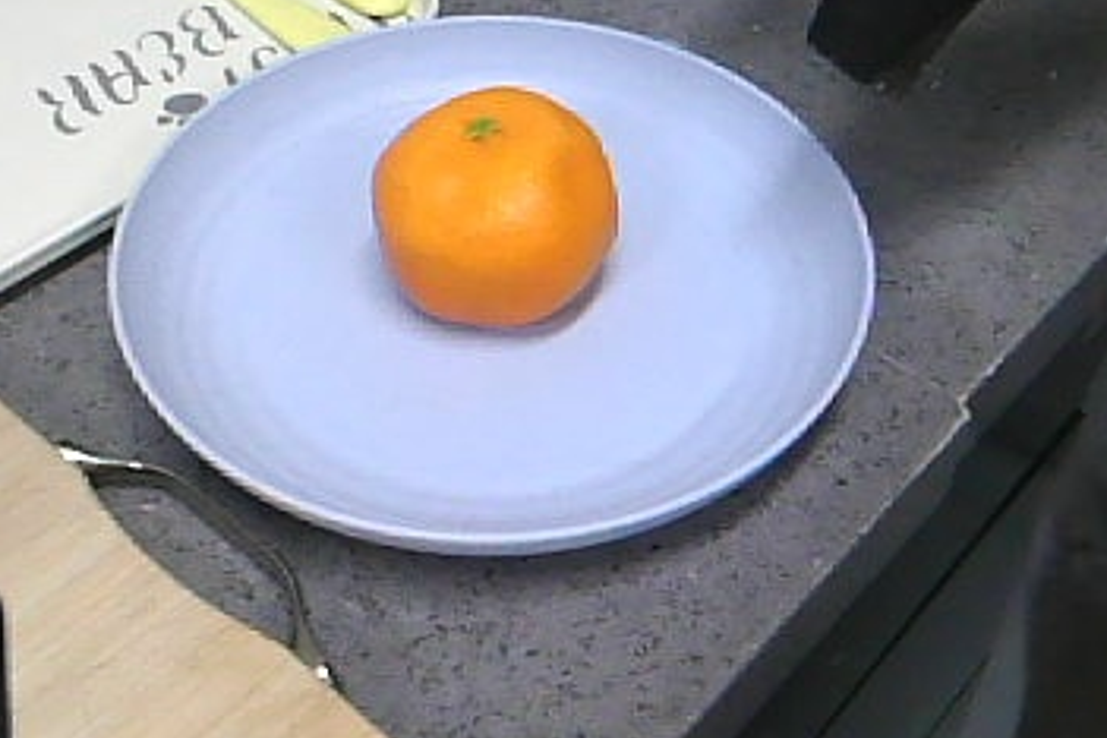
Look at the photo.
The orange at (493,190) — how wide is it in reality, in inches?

2.8 in.

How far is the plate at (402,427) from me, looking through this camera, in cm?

44.0 cm.

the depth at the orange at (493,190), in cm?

43.2 cm.

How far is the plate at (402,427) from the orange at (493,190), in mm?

72 mm.

